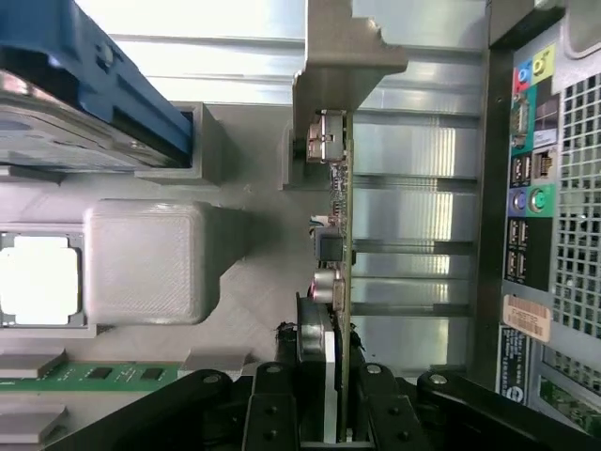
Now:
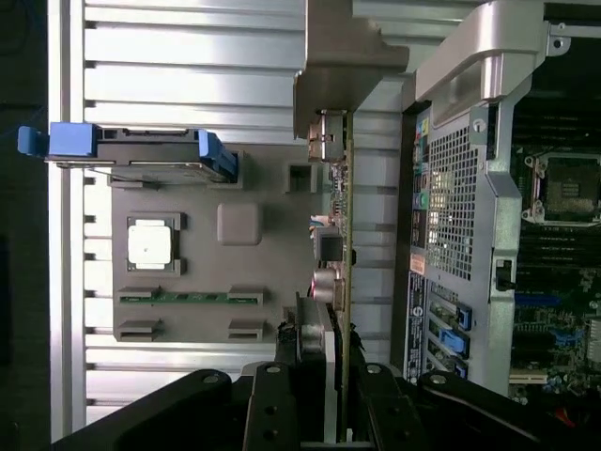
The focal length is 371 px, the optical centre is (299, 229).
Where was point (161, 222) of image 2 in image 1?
[62, 240]
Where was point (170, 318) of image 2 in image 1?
[80, 409]
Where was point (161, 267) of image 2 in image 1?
[63, 321]
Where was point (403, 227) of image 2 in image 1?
[490, 248]
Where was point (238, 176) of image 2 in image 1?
[193, 155]
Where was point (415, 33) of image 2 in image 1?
out of view
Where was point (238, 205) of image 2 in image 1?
[144, 206]
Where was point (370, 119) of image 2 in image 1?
[428, 64]
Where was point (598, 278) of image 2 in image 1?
out of view
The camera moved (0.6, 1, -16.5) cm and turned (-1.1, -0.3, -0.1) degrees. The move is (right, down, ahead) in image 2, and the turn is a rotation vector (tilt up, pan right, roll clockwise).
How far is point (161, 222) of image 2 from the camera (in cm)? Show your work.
Same point in image 1: (62, 240)
Lens distortion: small
Corrected for the turn = (62, 240) rotated by (1.1, 0.3, 0.1) degrees = (65, 232)
Shift in x = 65 - 161 = -96 px
Pixels from centre = 65 - 299 = -234 px
Depth = (focal length · move right - pixels from centre · move ahead) / shift = (371 · 0.6 - (-234) · (-16.5)) / (-96) = (222.6 - 3861) / (-96) = -3638.4 / (-96) = 37.9 cm
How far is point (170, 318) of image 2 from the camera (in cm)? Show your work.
Same point in image 1: (80, 409)
Lens distortion: small
Corrected for the turn = (80, 409) rotated by (1.1, 0.3, 0.1) degrees = (84, 399)
Shift in x = 84 - 170 = -86 px
Pixels from centre = 84 - 299 = -215 px
Depth = (focal length · move right - pixels from centre · move ahead) / shift = (371 · 0.6 - (-215) · (-16.5)) / (-86) = (222.6 - 3547.5) / (-86) = -3324.9 / (-86) = 38.7 cm
